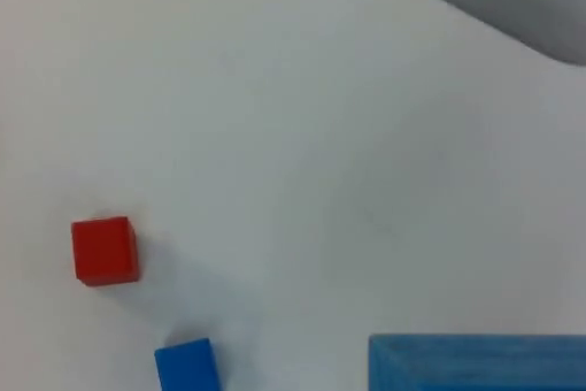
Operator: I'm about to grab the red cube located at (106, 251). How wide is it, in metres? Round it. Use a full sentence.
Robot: The width of the red cube located at (106, 251) is 0.03 m.
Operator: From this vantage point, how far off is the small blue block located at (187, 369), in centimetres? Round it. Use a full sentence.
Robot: The depth of the small blue block located at (187, 369) is 35 cm.
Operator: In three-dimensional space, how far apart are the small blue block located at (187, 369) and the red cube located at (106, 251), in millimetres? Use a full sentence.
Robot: A straight line from the small blue block located at (187, 369) to the red cube located at (106, 251) would be 74 mm long.
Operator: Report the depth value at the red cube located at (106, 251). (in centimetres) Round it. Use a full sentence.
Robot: The camera is separated from the red cube located at (106, 251) by 36 cm.
